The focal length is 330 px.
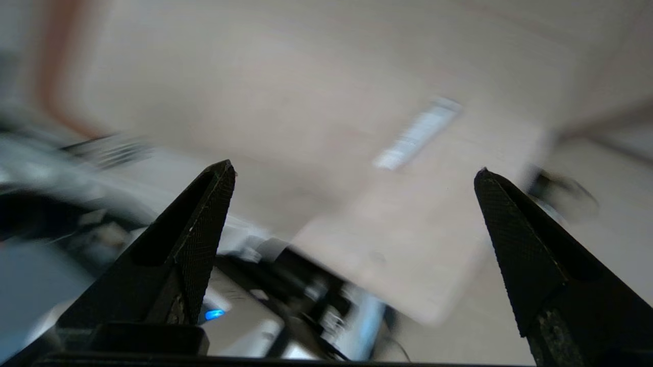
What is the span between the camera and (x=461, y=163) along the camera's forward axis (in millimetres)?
269

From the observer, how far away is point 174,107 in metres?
0.354

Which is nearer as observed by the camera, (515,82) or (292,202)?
(515,82)

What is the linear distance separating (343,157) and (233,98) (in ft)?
0.428

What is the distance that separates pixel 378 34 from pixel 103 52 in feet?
1.128

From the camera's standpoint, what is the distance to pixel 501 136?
10.21 inches

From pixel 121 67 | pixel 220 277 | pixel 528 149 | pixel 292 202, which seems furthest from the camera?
pixel 220 277

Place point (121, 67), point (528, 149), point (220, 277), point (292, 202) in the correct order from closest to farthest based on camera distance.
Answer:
point (528, 149) → point (292, 202) → point (121, 67) → point (220, 277)

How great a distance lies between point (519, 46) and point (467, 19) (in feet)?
0.151

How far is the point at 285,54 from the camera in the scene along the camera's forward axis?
31.3 centimetres

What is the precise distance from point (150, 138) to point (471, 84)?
333 millimetres

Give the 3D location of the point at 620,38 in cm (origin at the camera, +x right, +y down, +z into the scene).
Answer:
(21.1, -10.4, 23.1)

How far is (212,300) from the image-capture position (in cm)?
48.0

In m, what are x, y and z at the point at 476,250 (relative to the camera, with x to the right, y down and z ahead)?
(0.123, 0.055, 0.267)

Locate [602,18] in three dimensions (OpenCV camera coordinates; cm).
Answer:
(20.1, -12.0, 23.5)

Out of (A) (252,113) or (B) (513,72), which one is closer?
(B) (513,72)

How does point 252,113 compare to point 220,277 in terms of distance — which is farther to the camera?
point 220,277

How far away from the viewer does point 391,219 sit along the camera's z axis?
0.287 metres

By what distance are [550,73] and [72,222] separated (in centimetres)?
73.5

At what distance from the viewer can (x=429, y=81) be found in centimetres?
27.4

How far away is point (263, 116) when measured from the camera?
32.0 cm

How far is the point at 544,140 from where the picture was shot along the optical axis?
0.250 meters

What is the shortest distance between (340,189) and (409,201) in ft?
0.202
